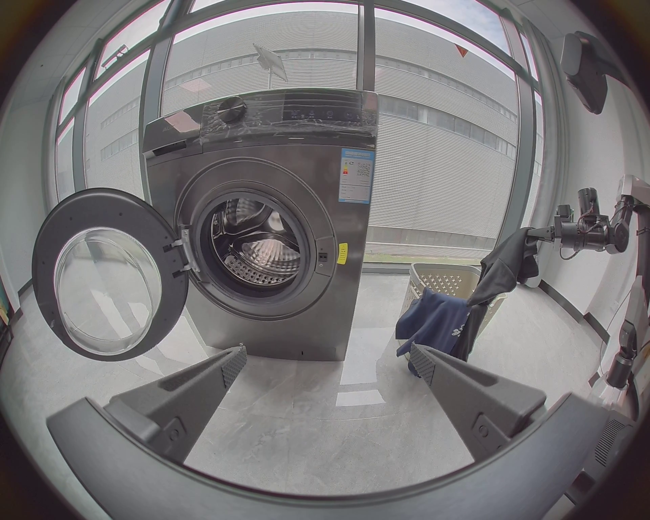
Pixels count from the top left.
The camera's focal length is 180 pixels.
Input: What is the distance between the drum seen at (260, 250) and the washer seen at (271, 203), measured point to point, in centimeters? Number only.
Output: 31.9
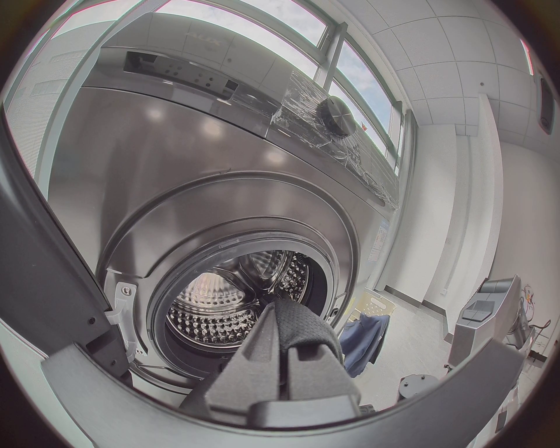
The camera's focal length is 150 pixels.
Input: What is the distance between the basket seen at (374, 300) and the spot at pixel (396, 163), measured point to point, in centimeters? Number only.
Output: 202.4
